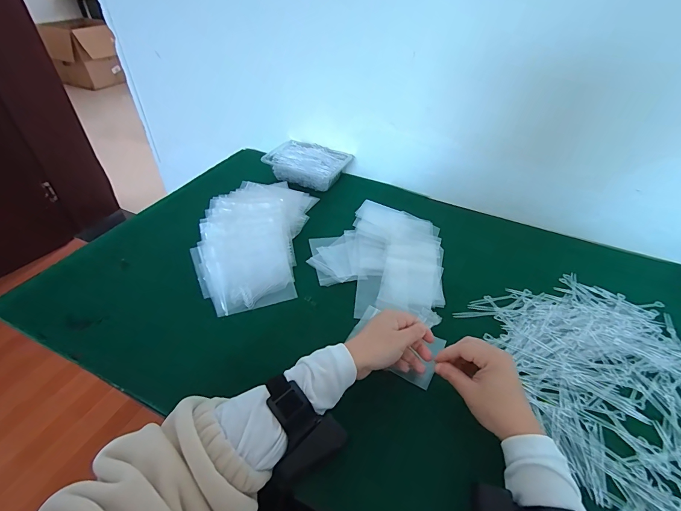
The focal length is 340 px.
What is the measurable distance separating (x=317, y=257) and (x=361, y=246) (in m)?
0.083

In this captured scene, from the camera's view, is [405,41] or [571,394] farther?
[405,41]

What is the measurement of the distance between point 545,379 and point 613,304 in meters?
0.206

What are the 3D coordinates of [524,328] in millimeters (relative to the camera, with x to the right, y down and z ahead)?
(266, 106, 493)

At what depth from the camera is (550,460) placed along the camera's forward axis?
0.306m

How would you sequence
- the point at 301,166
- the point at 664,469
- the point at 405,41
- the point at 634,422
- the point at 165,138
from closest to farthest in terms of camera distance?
the point at 664,469 < the point at 634,422 < the point at 301,166 < the point at 405,41 < the point at 165,138

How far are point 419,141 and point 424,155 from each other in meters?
0.037

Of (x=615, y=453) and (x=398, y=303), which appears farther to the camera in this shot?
(x=398, y=303)

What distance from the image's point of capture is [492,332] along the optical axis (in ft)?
1.609

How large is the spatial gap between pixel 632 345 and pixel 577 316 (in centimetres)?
7.2

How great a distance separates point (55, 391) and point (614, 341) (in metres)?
1.491

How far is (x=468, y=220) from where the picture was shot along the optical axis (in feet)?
3.027

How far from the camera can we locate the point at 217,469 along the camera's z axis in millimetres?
298

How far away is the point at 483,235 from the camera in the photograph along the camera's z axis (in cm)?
91.4

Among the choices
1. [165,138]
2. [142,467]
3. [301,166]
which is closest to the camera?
[142,467]

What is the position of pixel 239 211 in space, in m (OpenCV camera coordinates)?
(-0.173, -0.075, 0.583)

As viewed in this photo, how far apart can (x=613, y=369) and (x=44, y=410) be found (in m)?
1.485

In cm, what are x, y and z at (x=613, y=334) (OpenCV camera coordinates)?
(38.7, 11.2, 48.2)

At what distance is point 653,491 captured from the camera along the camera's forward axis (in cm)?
35.0

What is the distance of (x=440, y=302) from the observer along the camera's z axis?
20.79 inches

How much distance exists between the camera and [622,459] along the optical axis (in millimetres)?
371

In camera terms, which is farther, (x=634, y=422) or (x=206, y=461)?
(x=634, y=422)

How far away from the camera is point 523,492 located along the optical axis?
306 mm
